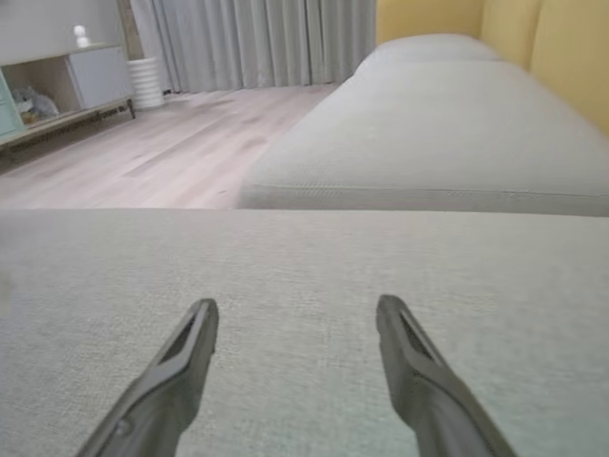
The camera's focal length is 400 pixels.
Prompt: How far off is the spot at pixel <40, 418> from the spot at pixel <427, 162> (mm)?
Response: 498 millimetres

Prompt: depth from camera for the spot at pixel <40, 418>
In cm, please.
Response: 17.1 centimetres

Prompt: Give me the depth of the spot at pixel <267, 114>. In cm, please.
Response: 263.2 centimetres

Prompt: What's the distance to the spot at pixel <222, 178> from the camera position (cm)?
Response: 166.7 centimetres

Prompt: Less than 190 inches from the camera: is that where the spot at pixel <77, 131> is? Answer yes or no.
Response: Yes

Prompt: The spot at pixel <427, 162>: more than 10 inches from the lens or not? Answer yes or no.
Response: Yes

